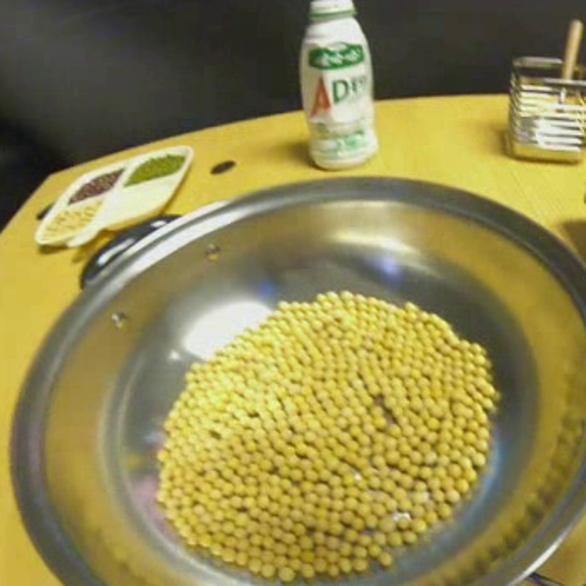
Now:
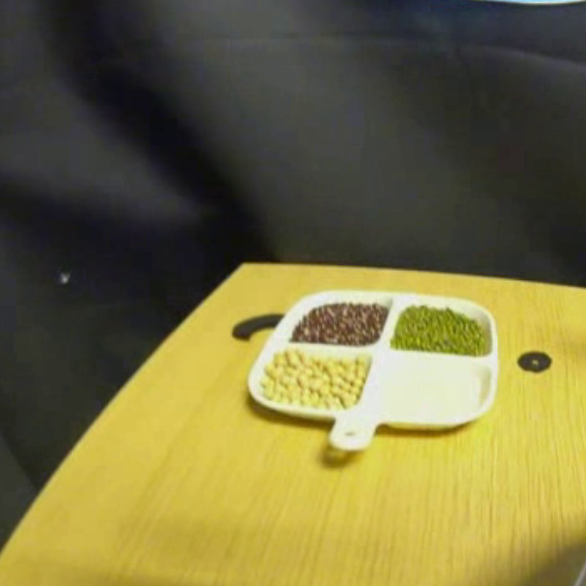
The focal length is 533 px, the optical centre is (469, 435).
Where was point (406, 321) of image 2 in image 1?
[137, 170]
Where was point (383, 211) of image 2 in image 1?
[134, 107]
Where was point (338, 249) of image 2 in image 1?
[111, 143]
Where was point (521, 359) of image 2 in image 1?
[213, 169]
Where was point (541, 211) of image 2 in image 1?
[251, 69]
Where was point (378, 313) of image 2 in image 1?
[120, 172]
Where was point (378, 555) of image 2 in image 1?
hidden
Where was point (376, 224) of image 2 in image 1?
[132, 117]
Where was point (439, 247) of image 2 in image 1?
[182, 118]
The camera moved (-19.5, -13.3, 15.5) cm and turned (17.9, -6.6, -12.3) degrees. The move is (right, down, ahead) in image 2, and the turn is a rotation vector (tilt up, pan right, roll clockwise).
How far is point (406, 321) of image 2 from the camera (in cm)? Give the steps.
Match in image 1: (137, 170)
Lens distortion: too large to triangulate
Estimated depth: about 39.2 cm
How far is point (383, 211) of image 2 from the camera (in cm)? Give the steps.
Match in image 1: (134, 107)
Lens distortion: too large to triangulate
Estimated depth: about 50.7 cm
